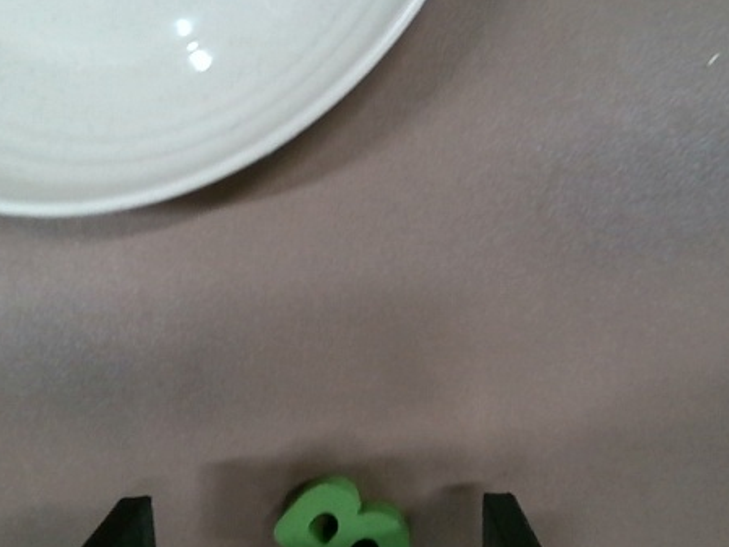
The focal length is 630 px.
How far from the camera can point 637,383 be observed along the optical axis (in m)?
0.156

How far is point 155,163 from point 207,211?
20 mm

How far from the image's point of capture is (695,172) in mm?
153

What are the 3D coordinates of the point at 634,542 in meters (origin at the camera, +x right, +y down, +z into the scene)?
(0.068, 0.068, 0.157)

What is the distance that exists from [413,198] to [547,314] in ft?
0.146

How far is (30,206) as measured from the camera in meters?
0.137

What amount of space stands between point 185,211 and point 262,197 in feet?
0.069

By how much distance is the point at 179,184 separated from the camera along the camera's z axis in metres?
0.133

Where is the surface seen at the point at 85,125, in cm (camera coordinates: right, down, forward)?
(-7.1, -3.7, 15.8)

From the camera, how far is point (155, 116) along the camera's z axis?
0.157 metres

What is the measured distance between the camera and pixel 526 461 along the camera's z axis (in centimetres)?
15.9

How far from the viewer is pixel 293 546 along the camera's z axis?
15.6 cm

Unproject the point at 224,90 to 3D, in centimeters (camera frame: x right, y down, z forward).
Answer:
(-3.5, -4.5, 15.5)

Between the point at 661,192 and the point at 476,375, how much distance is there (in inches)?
2.52

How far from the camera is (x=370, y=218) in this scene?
0.161 m

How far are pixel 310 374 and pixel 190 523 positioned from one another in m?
0.053

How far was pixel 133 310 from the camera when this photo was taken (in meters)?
0.168
